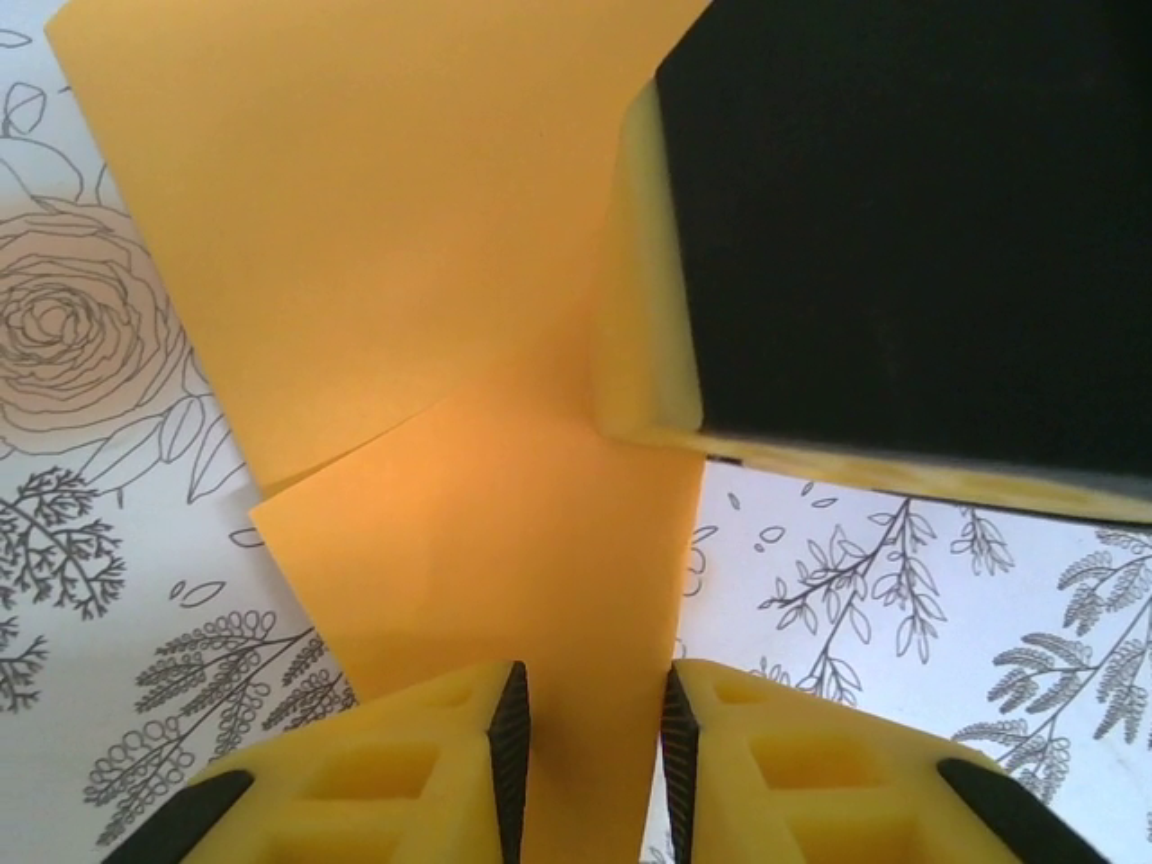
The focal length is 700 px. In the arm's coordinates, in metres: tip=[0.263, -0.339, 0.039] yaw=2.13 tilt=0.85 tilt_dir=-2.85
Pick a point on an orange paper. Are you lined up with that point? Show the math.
Orange paper: at (490, 531)
Going straight down, the gripper lands at: (583, 690)
Error right in the picture: about -0.013 m
Error up in the picture: about 0.022 m
Picture right, in the arm's axes = (cos(yaw), sin(yaw)) = (cos(2.13), sin(2.13)) = (-0.531, 0.848)
Picture up, in the arm's axes = (-sin(yaw), cos(yaw)) = (-0.848, -0.531)
Move = error right * picture right + error up * picture up = -0.013 * (-0.531, 0.848) + 0.022 * (-0.848, -0.531) = (-0.012, -0.023) m
New position = tip + move = (0.263, -0.339) + (-0.012, -0.023) = (0.251, -0.362) m
Distance to move = sqrt((-0.012)^2 + (-0.023)^2) = 0.026 m
Lined up (within 0.02 m)? 0.026 >= 0.02, so no
